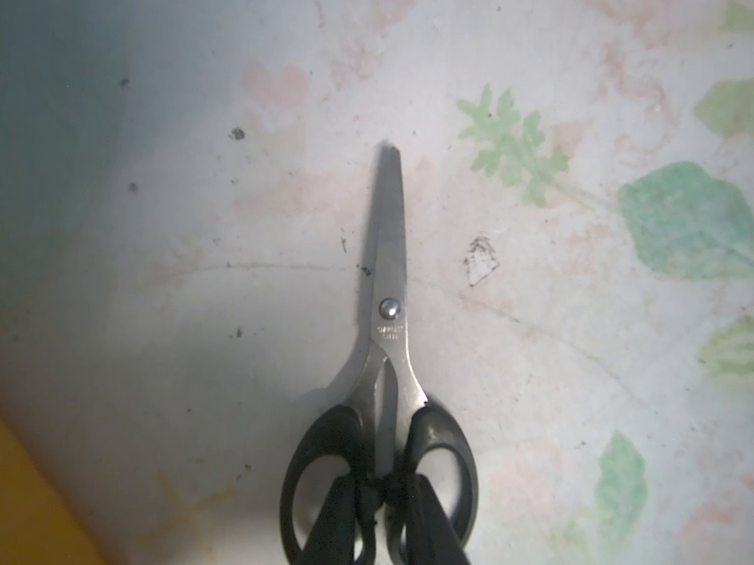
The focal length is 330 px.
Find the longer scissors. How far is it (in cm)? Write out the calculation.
Location: (343, 432)
Endpoints: (378, 165), (378, 508)
Size in the image = 508 − 165 = 343 px
Actual size ≈ 9.2 cm
Depth = focal length × actual size ÷ size in the image = 330 × 9.2 ÷ 343 = 8.9 cm
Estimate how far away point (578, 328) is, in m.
0.099
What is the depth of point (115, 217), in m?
0.085
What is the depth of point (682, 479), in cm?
10.9
